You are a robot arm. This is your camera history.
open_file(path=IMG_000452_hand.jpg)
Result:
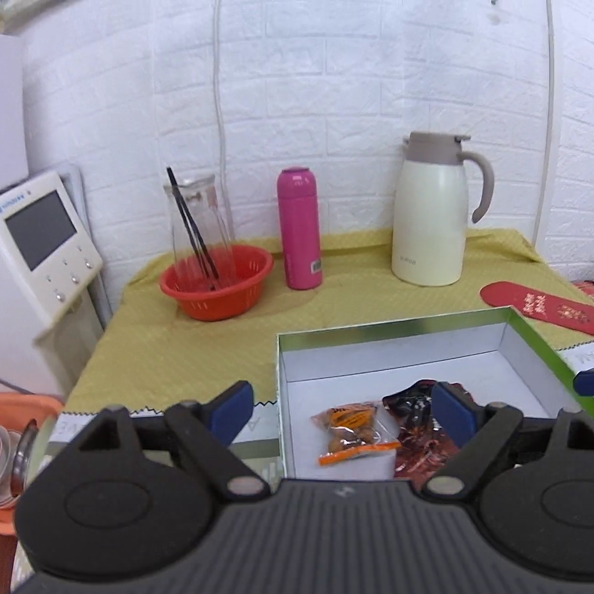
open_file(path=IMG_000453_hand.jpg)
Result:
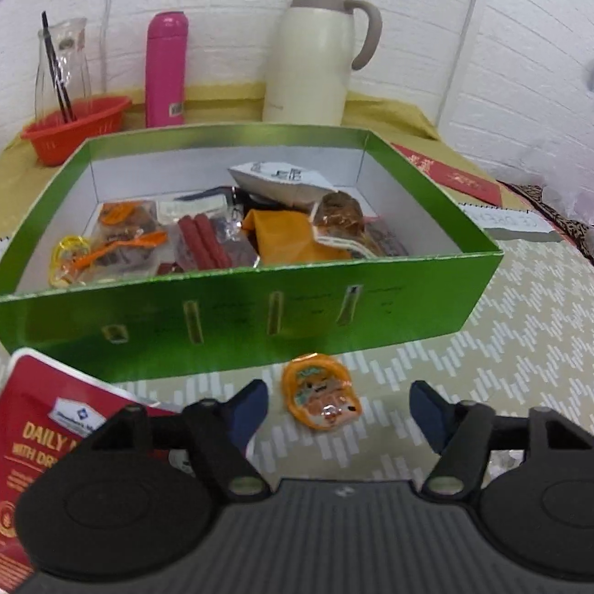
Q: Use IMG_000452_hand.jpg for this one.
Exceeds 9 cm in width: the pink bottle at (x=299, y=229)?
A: Nope.
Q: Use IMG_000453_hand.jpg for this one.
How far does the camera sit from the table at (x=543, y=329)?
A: Approx. 25.0 cm.
